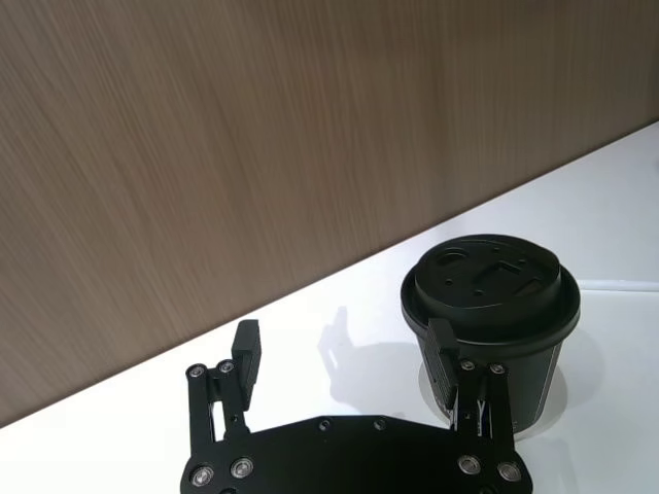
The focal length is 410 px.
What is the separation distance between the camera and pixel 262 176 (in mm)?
359

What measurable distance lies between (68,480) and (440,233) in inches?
15.83

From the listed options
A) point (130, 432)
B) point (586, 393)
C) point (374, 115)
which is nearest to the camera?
point (586, 393)

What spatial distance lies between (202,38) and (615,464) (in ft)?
1.239

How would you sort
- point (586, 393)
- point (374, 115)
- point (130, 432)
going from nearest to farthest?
point (586, 393) < point (130, 432) < point (374, 115)

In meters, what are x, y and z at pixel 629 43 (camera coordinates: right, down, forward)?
(0.399, -0.264, 0.538)

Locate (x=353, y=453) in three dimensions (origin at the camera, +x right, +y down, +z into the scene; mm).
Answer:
(6, 57, 108)

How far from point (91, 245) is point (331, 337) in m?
0.208

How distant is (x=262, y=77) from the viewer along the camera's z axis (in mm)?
332

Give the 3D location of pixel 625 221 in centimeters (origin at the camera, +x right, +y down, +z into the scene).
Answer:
(30.2, -1.9, 41.2)

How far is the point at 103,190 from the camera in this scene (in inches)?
12.01

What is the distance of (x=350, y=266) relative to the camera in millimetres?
442

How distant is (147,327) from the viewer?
354mm

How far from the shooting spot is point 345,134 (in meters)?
0.383

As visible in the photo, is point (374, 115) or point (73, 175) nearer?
point (73, 175)

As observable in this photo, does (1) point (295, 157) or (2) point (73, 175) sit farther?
(1) point (295, 157)

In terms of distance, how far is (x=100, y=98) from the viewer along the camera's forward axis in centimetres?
28.6

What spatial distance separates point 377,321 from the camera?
0.361 metres

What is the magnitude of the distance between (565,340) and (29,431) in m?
0.420

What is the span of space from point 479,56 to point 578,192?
8.06 inches

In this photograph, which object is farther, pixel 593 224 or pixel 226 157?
pixel 593 224

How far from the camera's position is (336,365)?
0.325 meters

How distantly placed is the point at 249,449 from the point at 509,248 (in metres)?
0.170
